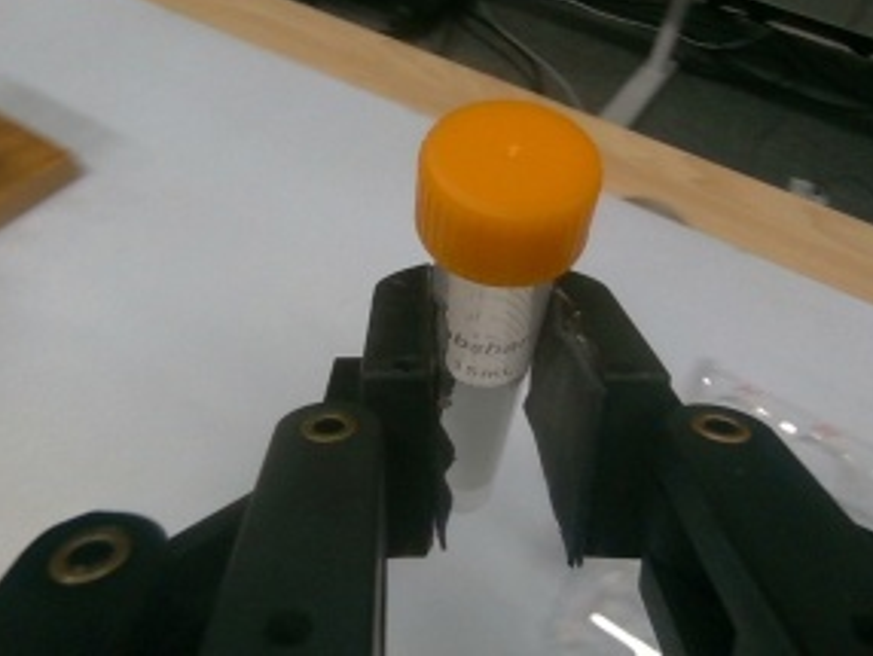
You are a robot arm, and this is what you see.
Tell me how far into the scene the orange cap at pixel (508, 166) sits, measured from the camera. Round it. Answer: 6cm, roughly.
